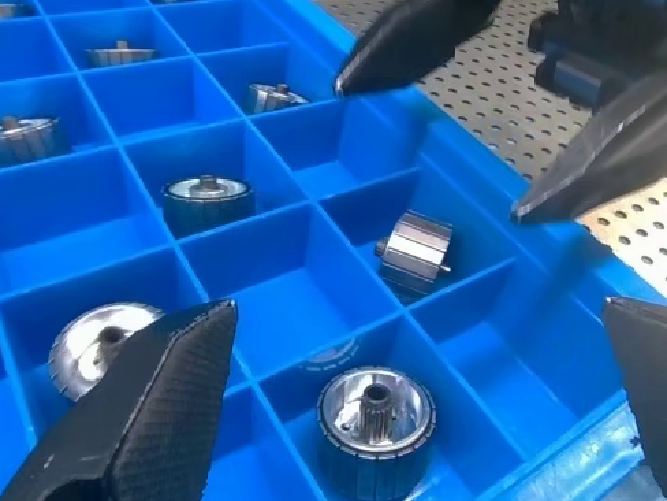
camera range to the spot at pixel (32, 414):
142 mm.
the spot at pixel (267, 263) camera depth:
213 mm.
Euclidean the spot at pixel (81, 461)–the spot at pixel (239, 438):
112 mm.
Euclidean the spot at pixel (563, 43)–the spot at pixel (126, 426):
179 mm.
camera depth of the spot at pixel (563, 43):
179 mm.
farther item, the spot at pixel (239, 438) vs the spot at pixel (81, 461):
The spot at pixel (239, 438).
